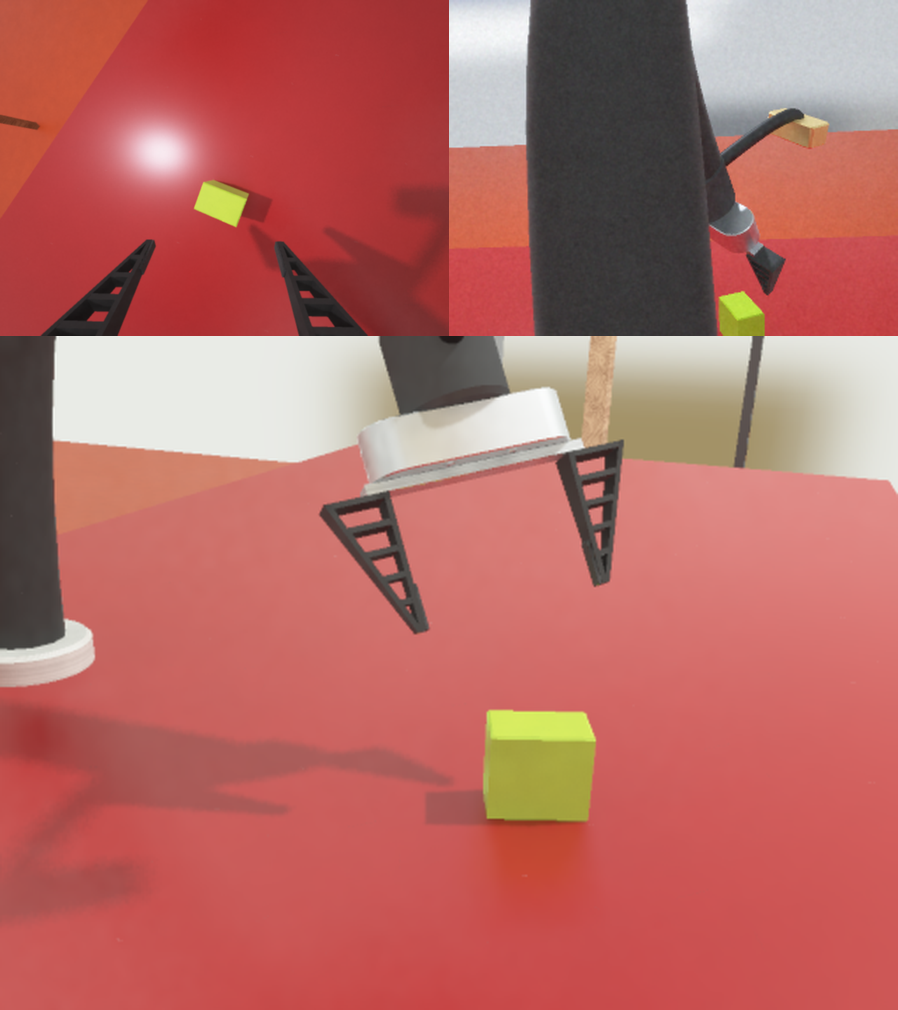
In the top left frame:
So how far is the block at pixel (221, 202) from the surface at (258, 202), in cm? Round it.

6

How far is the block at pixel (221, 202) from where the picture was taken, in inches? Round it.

8

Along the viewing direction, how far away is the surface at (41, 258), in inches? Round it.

12

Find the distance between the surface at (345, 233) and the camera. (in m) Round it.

0.22

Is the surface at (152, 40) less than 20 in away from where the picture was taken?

Yes.

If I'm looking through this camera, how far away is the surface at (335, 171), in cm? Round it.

22

